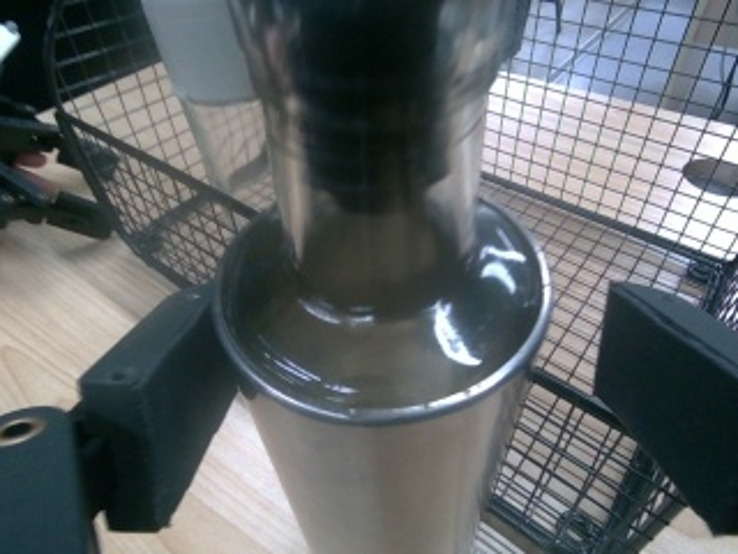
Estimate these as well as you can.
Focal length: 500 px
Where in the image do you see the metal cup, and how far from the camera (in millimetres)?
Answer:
x=383, y=382, 79mm
